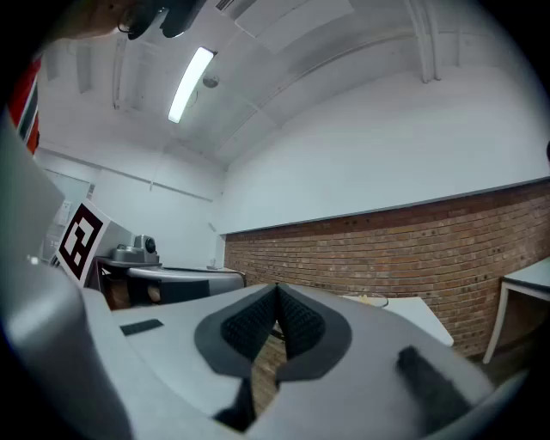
Query: Is the distance from the camera to the surface at <233, 256> greater than the distance to the surface at <344, 294>? Format: JSON
Result: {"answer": true}
Query: what is distance of the surface at <364, 198> to the camera
(Unit: m) Format: JSON
Result: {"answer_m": 0.95}
Query: Of the surface at <346, 221> and the surface at <252, 262>, which has the smaller depth? Format: JSON
Result: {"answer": "surface at <346, 221>"}
